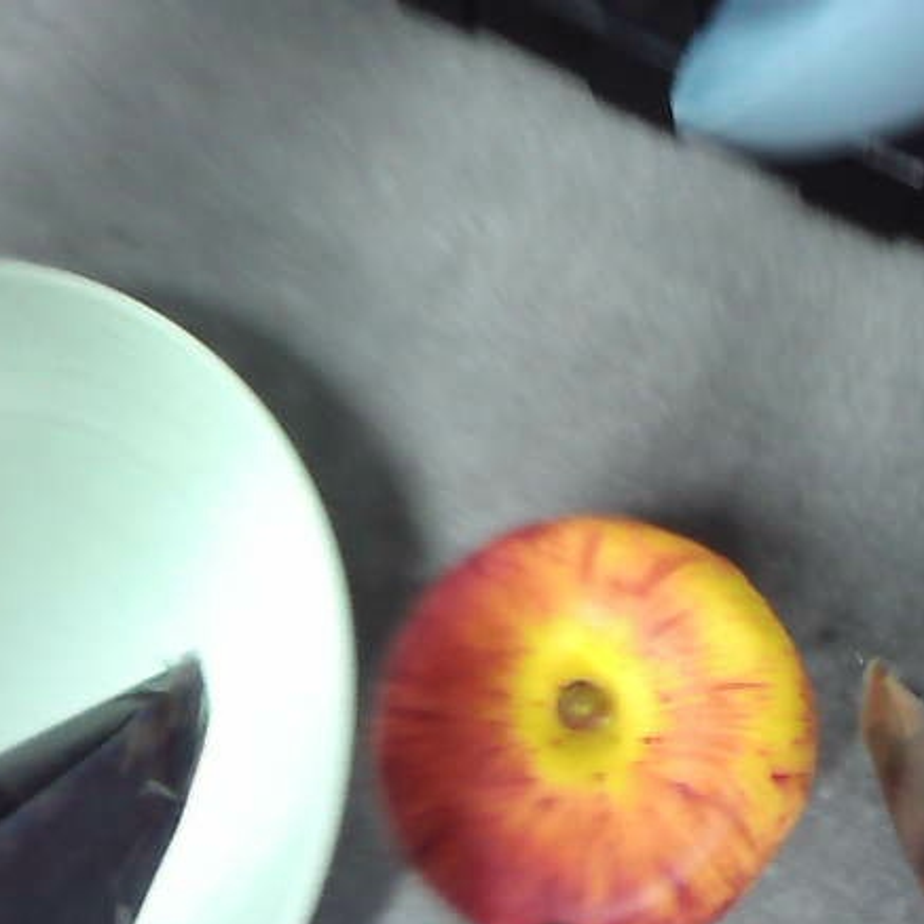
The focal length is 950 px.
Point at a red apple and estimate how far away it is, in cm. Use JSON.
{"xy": [597, 728], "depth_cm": 13.8}
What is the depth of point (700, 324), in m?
0.21
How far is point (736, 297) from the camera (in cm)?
21.6
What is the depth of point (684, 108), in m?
0.16
